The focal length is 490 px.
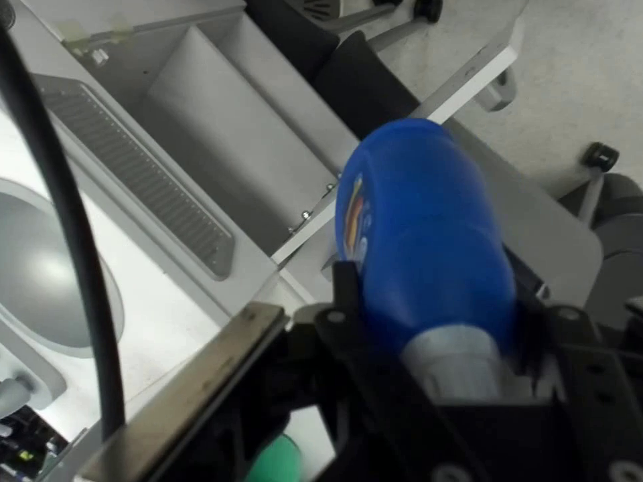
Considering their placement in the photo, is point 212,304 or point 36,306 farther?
point 36,306

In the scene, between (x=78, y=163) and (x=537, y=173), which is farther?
(x=537, y=173)

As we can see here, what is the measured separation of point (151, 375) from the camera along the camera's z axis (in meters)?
0.39

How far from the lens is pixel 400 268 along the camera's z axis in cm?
13.4

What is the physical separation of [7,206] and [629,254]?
846 mm

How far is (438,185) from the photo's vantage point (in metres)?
0.15

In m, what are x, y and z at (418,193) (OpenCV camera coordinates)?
(0.030, -0.015, 0.153)

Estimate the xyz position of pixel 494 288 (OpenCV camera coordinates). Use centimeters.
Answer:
(4.7, 1.3, 13.2)

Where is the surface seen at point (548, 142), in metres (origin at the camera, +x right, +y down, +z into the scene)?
(0.486, -0.210, 1.037)

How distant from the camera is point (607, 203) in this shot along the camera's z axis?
0.83 m

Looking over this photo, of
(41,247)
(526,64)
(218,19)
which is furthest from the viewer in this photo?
(526,64)

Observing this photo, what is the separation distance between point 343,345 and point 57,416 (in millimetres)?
483

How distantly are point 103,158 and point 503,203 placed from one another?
339 mm

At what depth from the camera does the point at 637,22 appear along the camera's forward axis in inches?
34.79

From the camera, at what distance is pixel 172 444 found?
0.273 ft

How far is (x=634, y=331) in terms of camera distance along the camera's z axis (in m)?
0.12

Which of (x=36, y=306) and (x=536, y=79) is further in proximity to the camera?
(x=536, y=79)

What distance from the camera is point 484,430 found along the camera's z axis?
0.09 metres

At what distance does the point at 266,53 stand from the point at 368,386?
591 mm

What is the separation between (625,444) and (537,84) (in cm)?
106.3

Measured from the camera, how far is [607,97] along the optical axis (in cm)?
95.7

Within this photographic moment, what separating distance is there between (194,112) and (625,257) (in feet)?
2.31

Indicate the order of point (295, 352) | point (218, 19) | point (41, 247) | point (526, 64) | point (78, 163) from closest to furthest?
point (295, 352), point (78, 163), point (41, 247), point (218, 19), point (526, 64)
